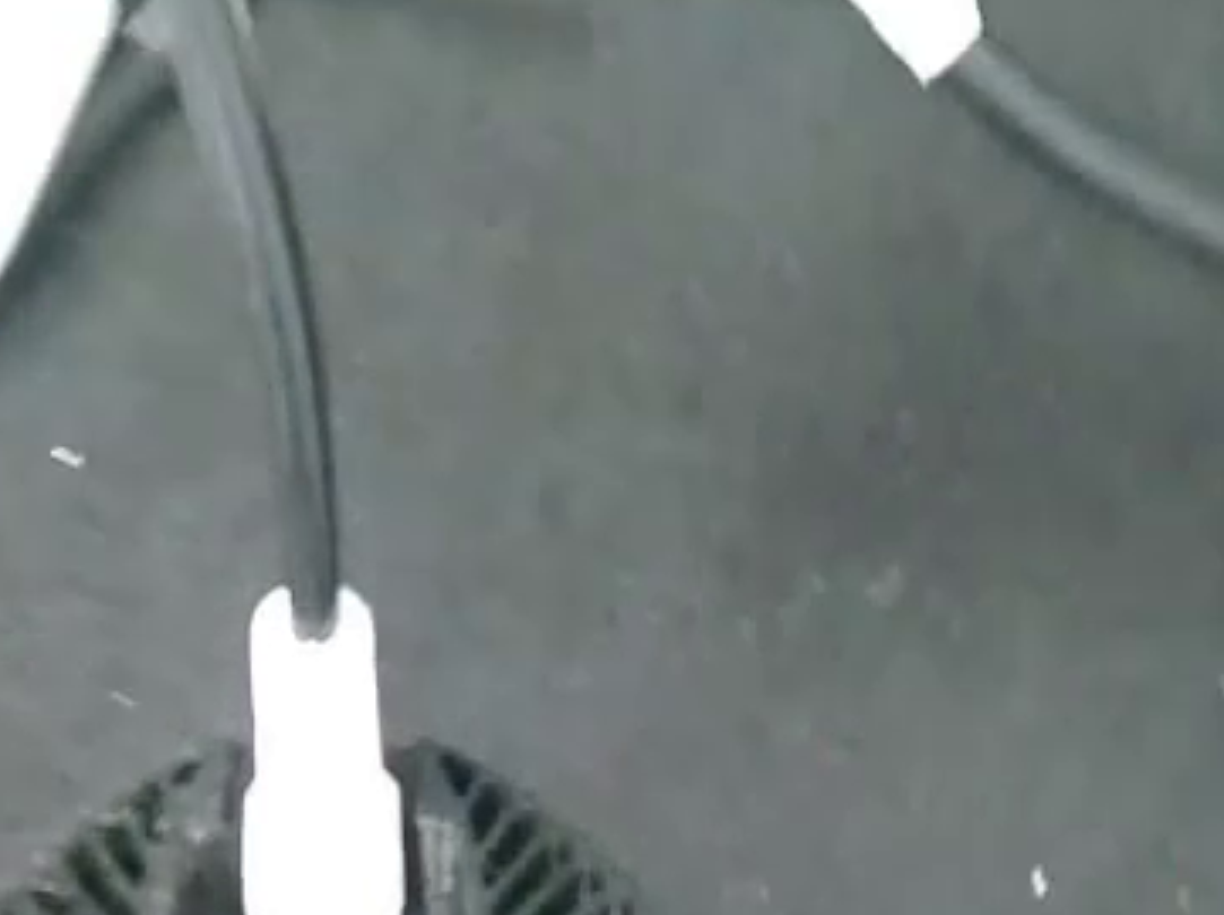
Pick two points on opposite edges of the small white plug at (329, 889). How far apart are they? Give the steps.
Physical size ≈ 1.2 cm
Opposite edges: (245, 889), (401, 889)
Size in the image = 401 − 245 = 156 px
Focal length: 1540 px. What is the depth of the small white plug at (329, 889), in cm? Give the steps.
Depth = focal length × physical size / size in the image = 1540 × 1.2 / 156 = 11.8 cm
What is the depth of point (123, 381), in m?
0.198
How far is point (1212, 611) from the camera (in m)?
0.201
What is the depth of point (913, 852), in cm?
21.0
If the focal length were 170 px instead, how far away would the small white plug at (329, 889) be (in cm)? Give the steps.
Depth = focal length × physical size / size in the image = 170 × 1.2 / 156 = 1.3 cm
